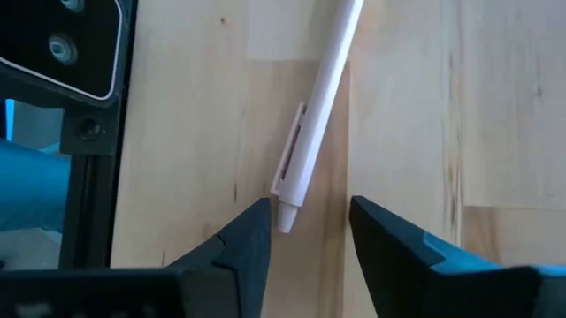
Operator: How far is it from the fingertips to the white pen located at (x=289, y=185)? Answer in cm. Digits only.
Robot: 1.3
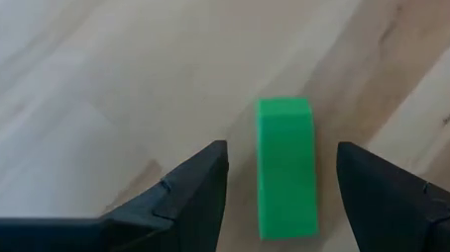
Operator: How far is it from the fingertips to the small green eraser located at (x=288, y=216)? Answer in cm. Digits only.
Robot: 2.2
